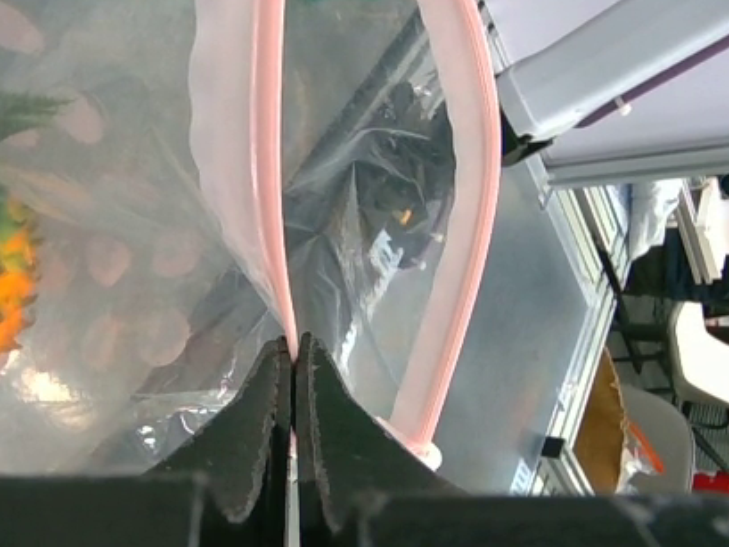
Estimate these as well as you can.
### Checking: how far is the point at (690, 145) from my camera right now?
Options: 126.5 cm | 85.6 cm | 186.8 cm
85.6 cm

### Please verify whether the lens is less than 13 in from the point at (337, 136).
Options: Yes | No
No

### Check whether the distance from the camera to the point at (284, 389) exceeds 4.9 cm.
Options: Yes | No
Yes

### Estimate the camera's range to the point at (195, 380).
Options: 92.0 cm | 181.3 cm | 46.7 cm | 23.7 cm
46.7 cm

